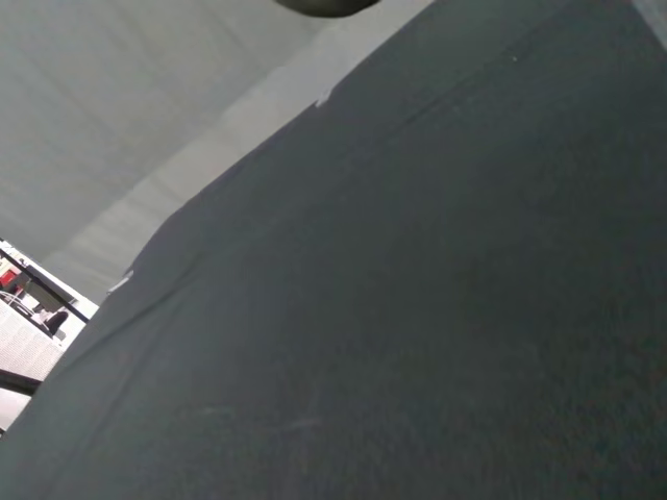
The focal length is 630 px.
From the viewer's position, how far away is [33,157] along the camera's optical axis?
1.901 meters

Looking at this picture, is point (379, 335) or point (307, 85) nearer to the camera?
point (379, 335)

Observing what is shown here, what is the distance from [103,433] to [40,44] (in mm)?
1563

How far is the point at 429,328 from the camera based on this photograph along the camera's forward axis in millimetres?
250

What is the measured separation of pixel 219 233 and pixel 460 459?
0.471m

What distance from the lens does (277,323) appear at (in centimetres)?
36.0

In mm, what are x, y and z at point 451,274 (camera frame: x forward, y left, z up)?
(268, -48, -10)

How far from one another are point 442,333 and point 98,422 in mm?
314

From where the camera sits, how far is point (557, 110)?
309mm

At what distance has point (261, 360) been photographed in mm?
340

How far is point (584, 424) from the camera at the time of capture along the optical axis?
168 millimetres

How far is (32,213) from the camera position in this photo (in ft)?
6.623

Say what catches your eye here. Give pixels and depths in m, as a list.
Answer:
- cloth (417, 311): 0.265 m

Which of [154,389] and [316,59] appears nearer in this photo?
[154,389]

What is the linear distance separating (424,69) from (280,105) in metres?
1.243

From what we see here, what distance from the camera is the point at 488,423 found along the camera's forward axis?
19.2 cm

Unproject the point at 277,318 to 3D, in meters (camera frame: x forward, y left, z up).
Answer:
(0.367, 0.034, -0.039)
